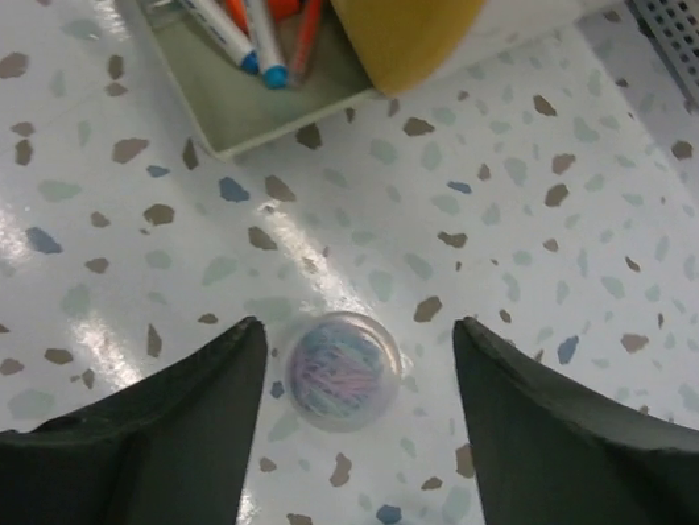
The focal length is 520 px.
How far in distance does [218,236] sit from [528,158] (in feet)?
0.673

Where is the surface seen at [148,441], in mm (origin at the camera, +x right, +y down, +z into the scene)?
(-27, 24, 70)

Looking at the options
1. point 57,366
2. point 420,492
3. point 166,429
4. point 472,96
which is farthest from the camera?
point 472,96

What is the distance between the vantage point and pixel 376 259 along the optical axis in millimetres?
315

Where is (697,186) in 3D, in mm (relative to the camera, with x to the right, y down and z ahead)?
(254, -55, 370)

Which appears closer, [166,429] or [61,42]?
[166,429]

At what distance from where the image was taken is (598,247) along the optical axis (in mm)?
349

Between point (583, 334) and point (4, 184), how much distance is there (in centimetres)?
35.6

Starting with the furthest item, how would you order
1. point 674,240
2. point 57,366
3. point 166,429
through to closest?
1. point 674,240
2. point 57,366
3. point 166,429

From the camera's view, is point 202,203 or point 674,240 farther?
point 674,240

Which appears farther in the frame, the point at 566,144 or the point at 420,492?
the point at 566,144

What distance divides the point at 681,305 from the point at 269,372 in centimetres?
29.1

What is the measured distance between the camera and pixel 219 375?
0.103 meters

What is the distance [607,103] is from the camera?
1.170 ft

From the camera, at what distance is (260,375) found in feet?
0.468

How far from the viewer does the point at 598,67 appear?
0.357 meters

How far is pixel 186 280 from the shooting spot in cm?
29.0

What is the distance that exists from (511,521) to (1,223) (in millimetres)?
284

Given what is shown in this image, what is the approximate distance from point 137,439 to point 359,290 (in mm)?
246

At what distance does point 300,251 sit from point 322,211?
27mm

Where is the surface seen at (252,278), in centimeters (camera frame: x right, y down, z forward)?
(-5.5, 0.9, 29.8)

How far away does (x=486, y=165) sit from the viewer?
0.334m

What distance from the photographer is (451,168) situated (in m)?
0.328
